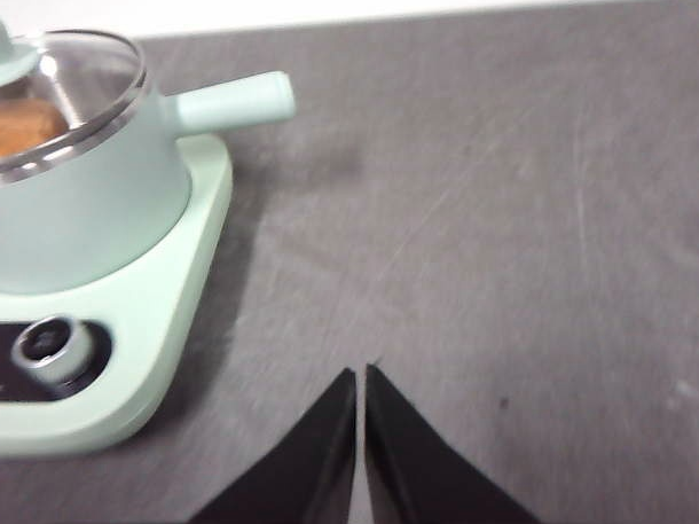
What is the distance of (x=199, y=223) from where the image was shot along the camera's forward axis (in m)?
0.346

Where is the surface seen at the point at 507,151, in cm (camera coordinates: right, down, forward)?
(14.0, -9.8, 45.9)

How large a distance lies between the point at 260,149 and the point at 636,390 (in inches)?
14.50

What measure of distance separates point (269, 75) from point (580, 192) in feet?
0.844

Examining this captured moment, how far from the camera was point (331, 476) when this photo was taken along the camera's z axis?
0.084m

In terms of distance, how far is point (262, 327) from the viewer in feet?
1.148

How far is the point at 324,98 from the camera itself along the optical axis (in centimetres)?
55.2

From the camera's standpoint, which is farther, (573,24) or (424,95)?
(573,24)

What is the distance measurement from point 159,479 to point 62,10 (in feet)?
2.152

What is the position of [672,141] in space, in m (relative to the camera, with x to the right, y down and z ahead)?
(0.280, -0.105, 0.446)

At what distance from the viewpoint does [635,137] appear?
0.456 metres

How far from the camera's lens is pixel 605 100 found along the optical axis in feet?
1.641

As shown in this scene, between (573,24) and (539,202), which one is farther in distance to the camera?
(573,24)

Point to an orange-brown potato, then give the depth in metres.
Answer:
[18,125], 0.293 metres

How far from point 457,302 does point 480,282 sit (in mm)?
24

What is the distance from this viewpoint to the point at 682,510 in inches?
9.80

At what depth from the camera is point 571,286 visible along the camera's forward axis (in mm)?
349

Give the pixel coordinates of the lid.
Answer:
(75, 84)

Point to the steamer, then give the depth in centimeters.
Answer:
(91,206), 28.9 centimeters

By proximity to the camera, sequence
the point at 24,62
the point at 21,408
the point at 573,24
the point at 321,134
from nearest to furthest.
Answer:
the point at 21,408
the point at 24,62
the point at 321,134
the point at 573,24
